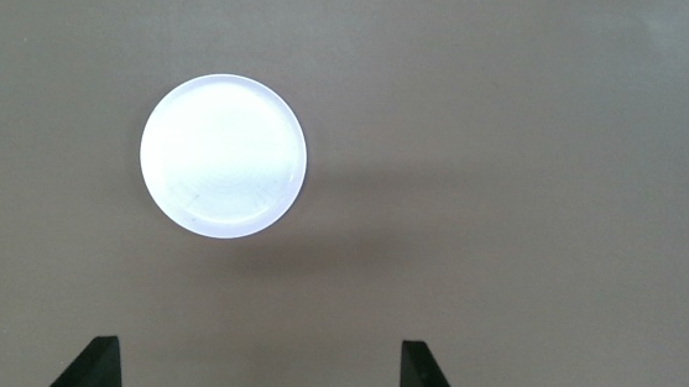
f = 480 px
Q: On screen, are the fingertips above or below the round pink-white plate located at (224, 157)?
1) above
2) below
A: 2)
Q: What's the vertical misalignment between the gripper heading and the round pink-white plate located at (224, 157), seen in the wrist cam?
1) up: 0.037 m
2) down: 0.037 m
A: 1)
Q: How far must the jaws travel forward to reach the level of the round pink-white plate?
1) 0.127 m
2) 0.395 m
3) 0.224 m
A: 2)
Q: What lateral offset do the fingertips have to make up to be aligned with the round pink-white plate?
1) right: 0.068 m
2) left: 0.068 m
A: 2)
